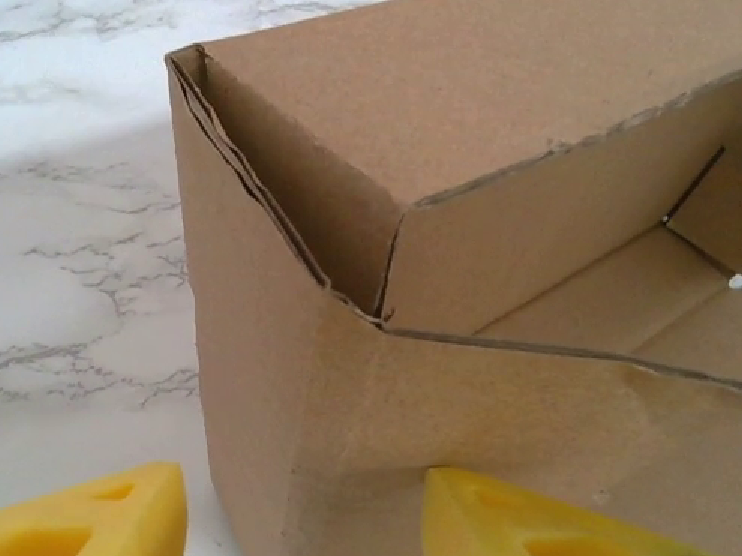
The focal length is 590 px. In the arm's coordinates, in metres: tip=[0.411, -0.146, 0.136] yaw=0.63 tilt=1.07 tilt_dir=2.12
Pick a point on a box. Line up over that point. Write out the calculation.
Box: pixel (417, 141)
Spot straight below the gripper: (303, 499)
Offset right in the image ≈ 0.008 m
Offset up in the image ≈ 0.035 m
Image right, in the arm's axes = (cos(yaw), sin(yaw)) = (cos(0.63), sin(0.63)) = (0.808, 0.589)
Image up, in the arm's axes = (-sin(yaw), cos(yaw)) = (-0.589, 0.808)
Move = offset right × image right + offset up × image up = 0.008 × (0.808, 0.589) + 0.035 × (-0.589, 0.808) = (-0.014, 0.033) m
Goal = tip + move = (0.411, -0.146) + (-0.014, 0.033) = (0.397, -0.113) m
Length of the move = √((-0.014)² + 0.033²) = 0.036 m
Lined up before moving (within 0.02 m)? 0.036 ≥ 0.02, so no
